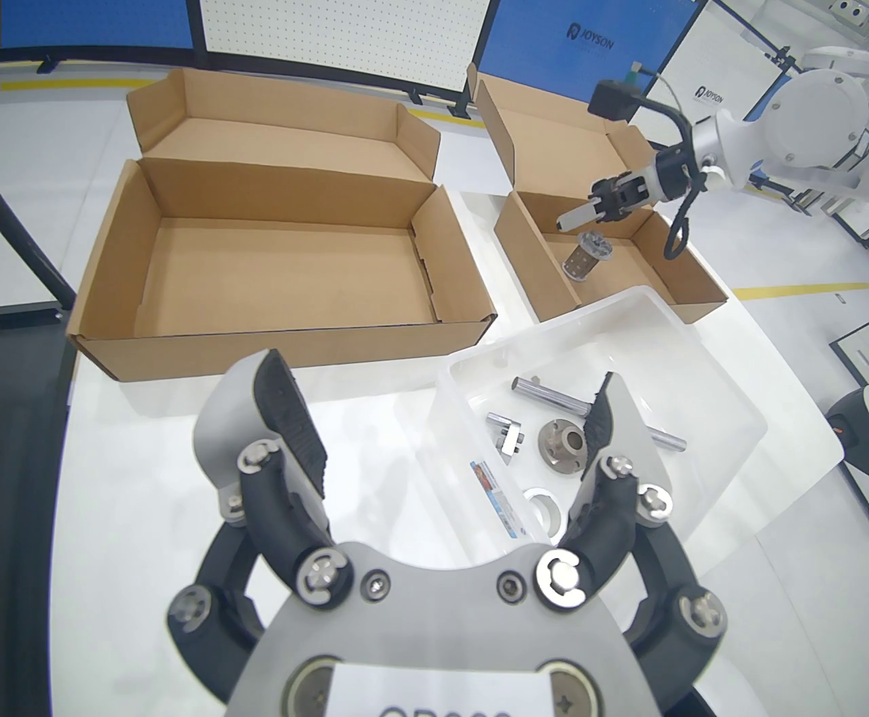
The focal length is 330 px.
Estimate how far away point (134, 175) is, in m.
0.292
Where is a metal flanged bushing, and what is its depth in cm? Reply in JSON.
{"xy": [562, 447], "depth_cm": 31.5}
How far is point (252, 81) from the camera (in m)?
0.421
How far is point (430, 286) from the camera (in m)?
0.407
